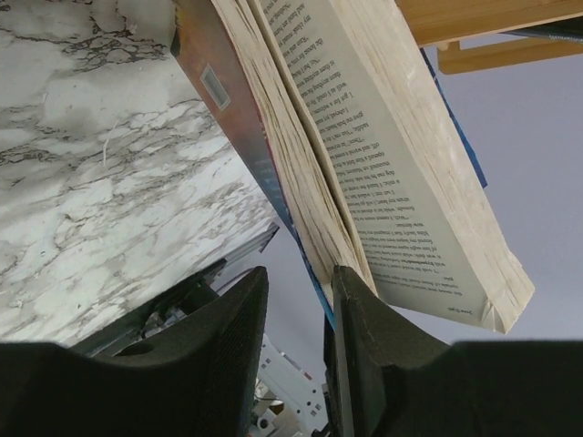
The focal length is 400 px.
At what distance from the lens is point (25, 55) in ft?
0.612

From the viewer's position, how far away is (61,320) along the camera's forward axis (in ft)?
1.341

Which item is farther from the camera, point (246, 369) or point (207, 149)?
point (207, 149)

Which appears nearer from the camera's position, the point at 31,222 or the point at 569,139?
the point at 31,222

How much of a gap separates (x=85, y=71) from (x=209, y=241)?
0.416m

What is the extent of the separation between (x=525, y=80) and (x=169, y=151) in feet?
2.072

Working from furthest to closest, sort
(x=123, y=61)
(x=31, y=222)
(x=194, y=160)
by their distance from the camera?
1. (x=194, y=160)
2. (x=31, y=222)
3. (x=123, y=61)

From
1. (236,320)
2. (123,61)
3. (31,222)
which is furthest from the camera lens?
(31,222)

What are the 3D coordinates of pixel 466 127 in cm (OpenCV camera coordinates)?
(33.0, -17.2, 72.0)

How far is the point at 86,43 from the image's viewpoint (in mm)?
206

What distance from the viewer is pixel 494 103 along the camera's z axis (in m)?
0.691

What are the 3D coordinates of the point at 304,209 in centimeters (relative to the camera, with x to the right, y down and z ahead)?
(0.5, -0.3, 14.9)

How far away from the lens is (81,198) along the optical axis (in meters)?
0.295

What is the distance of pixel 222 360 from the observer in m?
0.069

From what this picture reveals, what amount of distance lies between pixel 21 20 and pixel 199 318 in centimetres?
16.3

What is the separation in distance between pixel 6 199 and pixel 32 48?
9.7cm

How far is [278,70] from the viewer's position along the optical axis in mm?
146

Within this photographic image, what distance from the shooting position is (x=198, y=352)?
0.068 m

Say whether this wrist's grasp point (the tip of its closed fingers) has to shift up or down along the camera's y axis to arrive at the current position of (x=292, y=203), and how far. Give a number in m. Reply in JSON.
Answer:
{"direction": "up", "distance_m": 0.026}

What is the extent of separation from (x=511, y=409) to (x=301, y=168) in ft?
0.405

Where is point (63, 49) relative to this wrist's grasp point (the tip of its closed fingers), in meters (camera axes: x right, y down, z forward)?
(-0.113, -0.102, 0.050)

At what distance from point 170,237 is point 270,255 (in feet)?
1.726

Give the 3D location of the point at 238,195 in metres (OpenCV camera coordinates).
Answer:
(-0.075, -0.033, 0.571)

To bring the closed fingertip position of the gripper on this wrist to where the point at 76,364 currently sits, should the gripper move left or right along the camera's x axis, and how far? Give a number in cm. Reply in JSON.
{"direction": "left", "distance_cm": 2.1}

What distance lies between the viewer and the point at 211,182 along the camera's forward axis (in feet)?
1.515

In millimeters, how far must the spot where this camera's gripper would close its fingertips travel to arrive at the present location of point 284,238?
818

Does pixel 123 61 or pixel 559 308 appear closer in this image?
pixel 123 61
